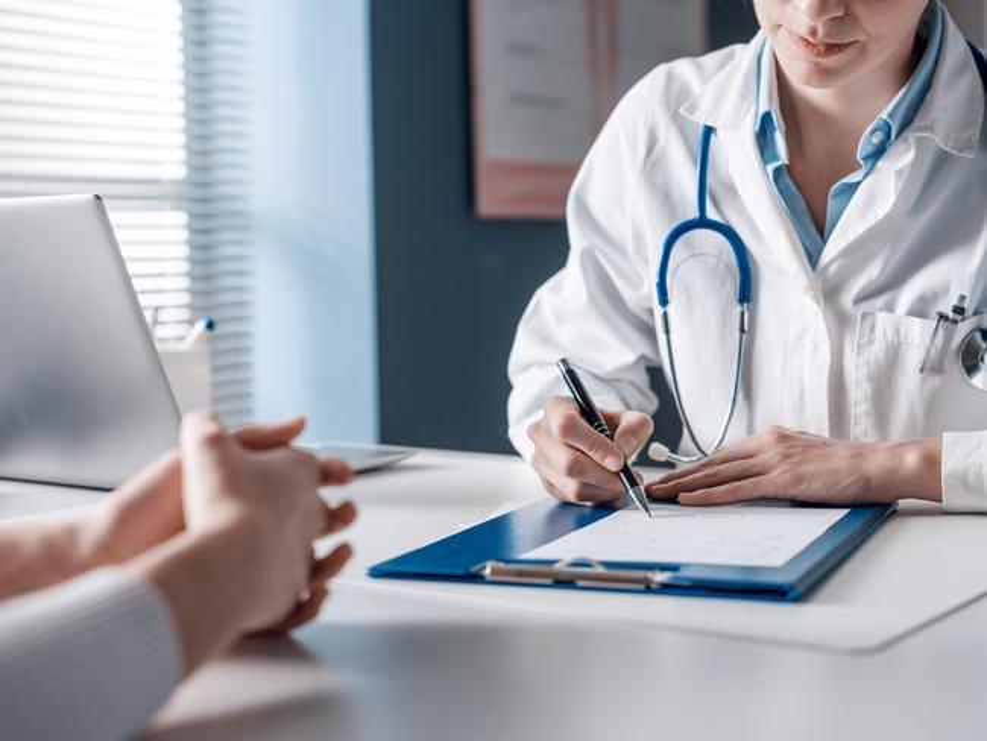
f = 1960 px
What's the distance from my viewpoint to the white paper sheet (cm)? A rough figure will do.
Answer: 112
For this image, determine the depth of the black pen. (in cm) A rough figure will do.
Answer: 127
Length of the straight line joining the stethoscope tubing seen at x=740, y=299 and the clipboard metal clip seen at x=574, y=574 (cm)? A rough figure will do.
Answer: 53
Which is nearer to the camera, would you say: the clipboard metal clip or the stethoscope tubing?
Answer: clipboard metal clip
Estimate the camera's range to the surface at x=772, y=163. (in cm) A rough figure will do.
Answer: 151
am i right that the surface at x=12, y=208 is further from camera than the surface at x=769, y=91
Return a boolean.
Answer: false
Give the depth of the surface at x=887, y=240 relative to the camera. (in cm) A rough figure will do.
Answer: 147
